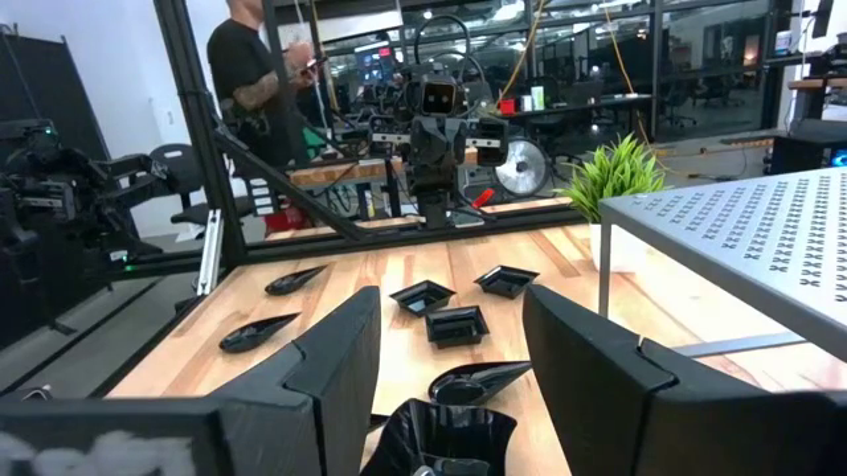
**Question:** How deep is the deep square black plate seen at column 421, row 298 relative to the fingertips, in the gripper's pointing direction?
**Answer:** 14.9 inches

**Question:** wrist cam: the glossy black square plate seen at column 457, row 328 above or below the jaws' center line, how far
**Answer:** 7.7 inches down

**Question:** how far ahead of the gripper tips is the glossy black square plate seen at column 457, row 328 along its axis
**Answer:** 11.6 inches

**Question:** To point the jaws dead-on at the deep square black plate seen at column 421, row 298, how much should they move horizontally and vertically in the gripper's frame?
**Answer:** 0.4 inches to the left / 8.1 inches down

